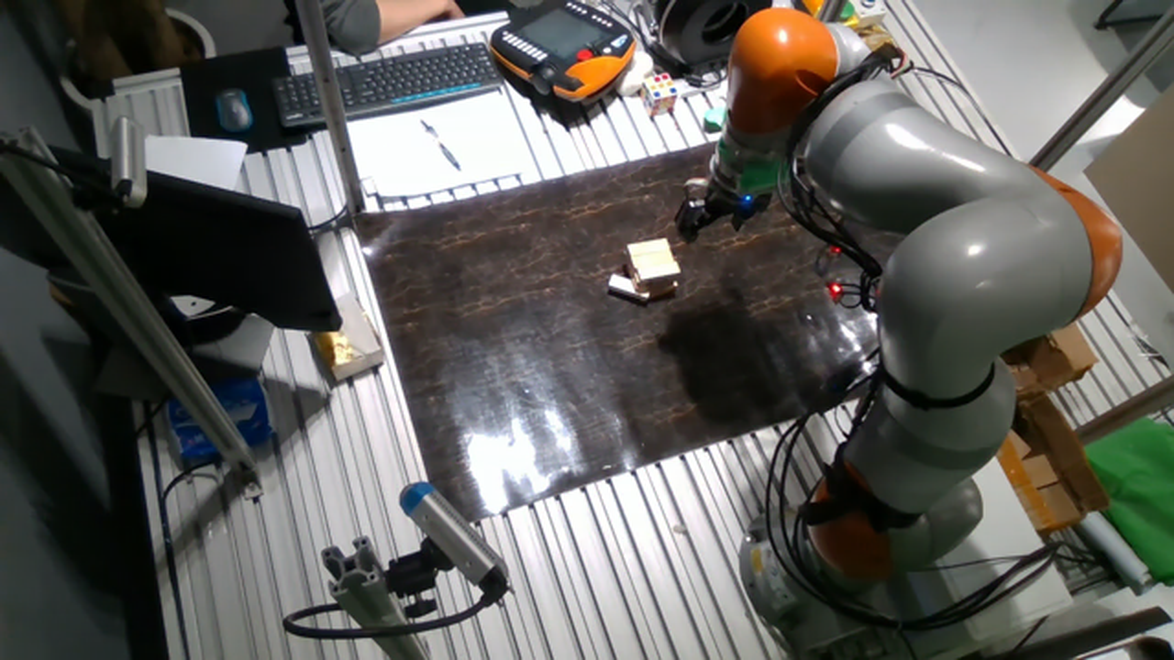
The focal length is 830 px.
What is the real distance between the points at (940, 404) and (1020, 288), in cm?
14.6
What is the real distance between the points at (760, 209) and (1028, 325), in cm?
62.8
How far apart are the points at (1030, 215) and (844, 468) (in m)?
0.36
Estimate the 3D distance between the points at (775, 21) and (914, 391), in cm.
45.1
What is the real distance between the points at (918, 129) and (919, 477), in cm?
35.8
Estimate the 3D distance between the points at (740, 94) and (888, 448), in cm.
45.2
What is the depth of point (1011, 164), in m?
0.79
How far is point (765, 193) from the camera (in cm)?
126.2
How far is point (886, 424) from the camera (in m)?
0.88
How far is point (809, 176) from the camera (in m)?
0.91
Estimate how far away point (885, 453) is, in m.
0.89
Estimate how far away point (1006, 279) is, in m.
0.69
